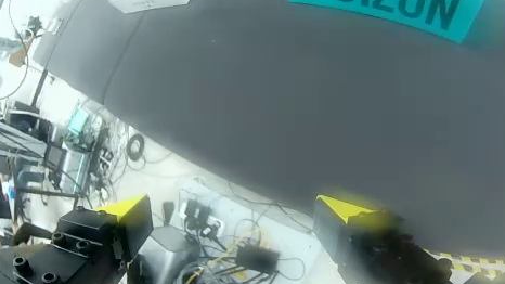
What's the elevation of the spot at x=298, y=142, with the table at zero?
0.0 centimetres
